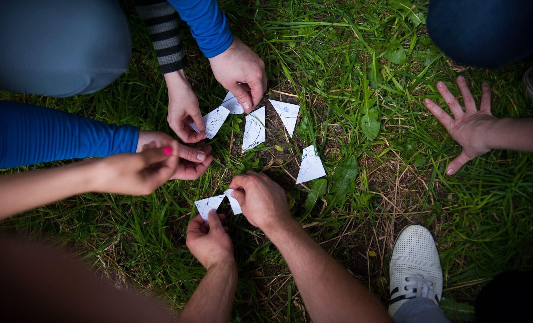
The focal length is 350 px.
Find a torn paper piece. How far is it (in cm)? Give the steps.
Position in the image: (254, 129)
Edges: (243, 153), (260, 107)
Apparent span = sqrt((260 - 243)**2 + (153 - 107)**2) = 49 px
True span ~ 10.2 cm
Depth = focal length * true span / apparent span = 350 * 10.2 / 49 = 72.9 cm
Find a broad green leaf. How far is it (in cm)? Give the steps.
Position in the image: (457, 310)
Edges: (440, 303), (474, 317)
Apparent span = sqrt((474 - 440)**2 + (317 - 303)**2) = 37 px
True span ~ 7.2 cm
Depth = focal length * true span / apparent span = 350 * 7.2 / 37 = 68.1 cm
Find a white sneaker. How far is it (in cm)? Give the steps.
Position in the image: (414, 268)
Edges: (393, 315), (418, 224)
Apparent span = sqrt((418 - 393)**2 + (315 - 224)**2) = 94 px
True span ~ 18.7 cm
Depth = focal length * true span / apparent span = 350 * 18.7 / 94 = 69.6 cm
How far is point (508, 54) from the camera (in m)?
0.603
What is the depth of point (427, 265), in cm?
69.5
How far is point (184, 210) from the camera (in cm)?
75.1
